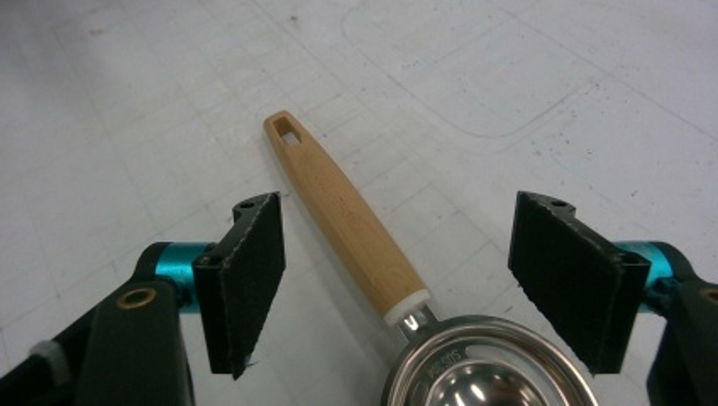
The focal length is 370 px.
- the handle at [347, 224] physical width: 2.2 centimetres
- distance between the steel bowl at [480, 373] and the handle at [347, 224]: 7.3 centimetres
